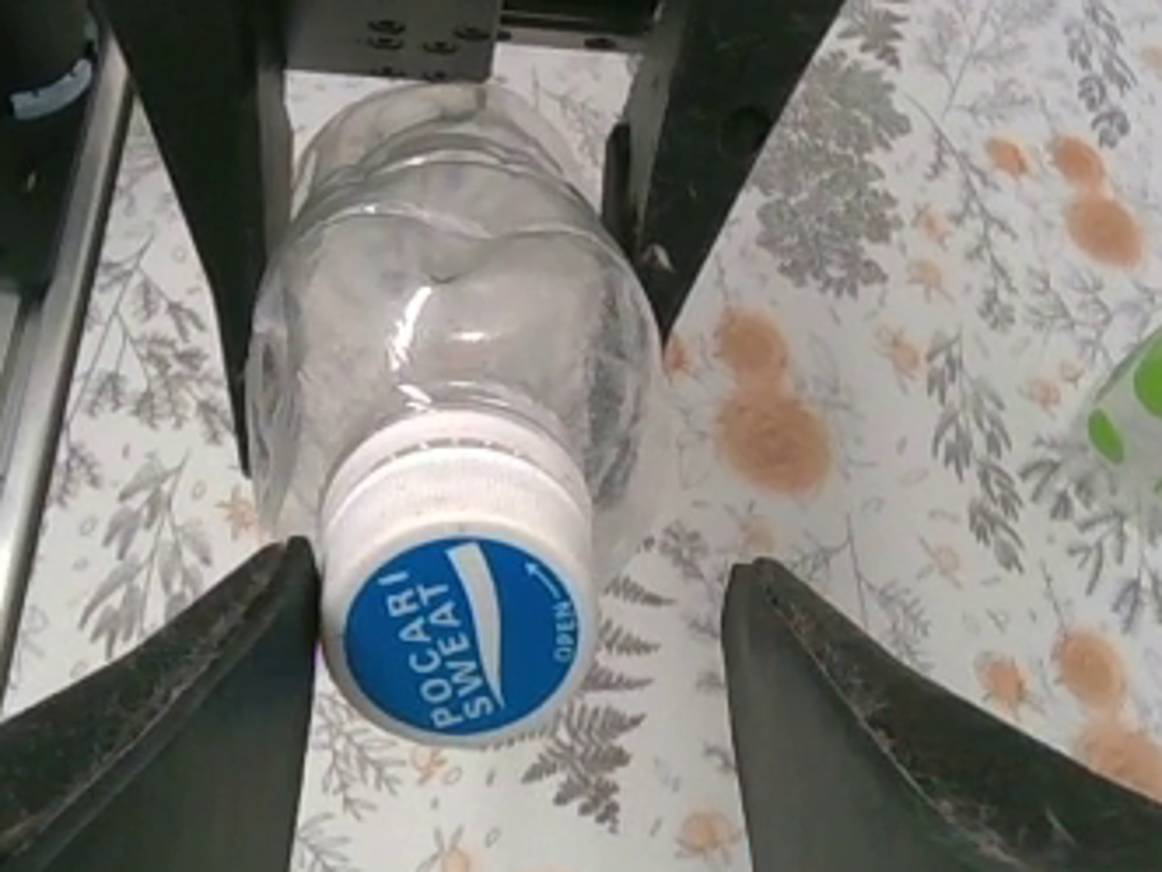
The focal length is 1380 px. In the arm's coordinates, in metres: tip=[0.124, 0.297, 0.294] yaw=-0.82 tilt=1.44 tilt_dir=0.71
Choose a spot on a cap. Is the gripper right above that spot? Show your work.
Cap: pixel (453, 527)
Spot straight below the gripper: (519, 584)
Gap right in the picture: about -0.010 m
Gap up in the picture: about -0.002 m
Picture right, in the arm's axes = (cos(yaw), sin(yaw)) = (cos(-0.82), sin(-0.82)) = (0.682, -0.731)
Picture up, in the arm's axes = (-sin(yaw), cos(yaw)) = (0.731, 0.682)
Move = gap right * picture right + gap up * picture up = -0.010 * (0.682, -0.731) + (-0.002) * (0.731, 0.682) = (-0.008, 0.006) m
Target = tip + move = (0.124, 0.297) + (-0.008, 0.006) = (0.116, 0.303) m
Length of the move = sqrt((-0.008)^2 + 0.006^2) = 0.010 m
Lined up (within 0.02 m)? 0.010 < 0.02, so yes
